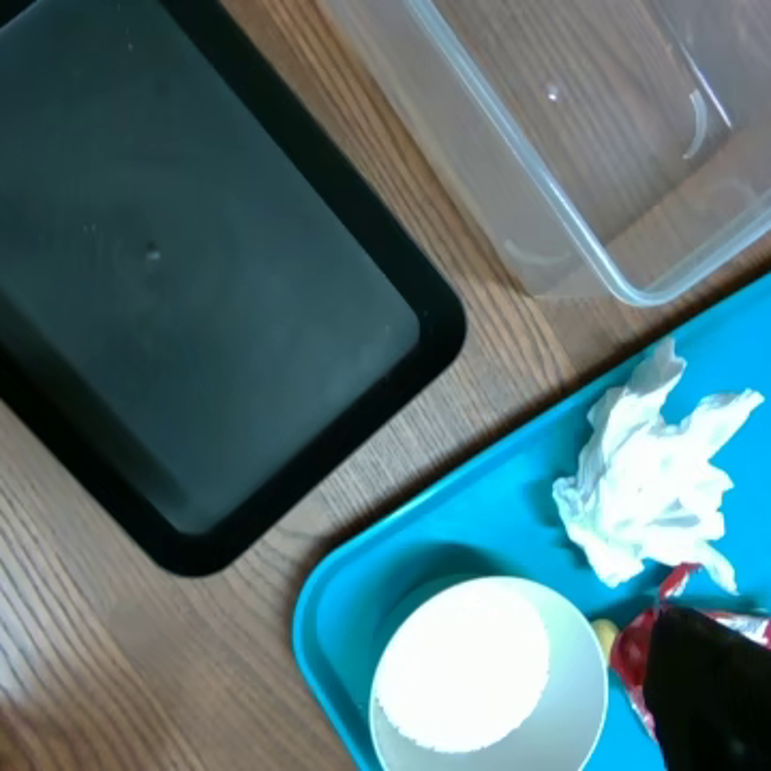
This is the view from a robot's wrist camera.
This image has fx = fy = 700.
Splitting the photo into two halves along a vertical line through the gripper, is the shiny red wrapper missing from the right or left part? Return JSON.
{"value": "left"}

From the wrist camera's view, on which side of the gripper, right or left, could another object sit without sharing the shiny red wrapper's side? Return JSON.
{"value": "left"}

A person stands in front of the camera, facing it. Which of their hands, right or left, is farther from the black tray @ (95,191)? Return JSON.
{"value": "left"}

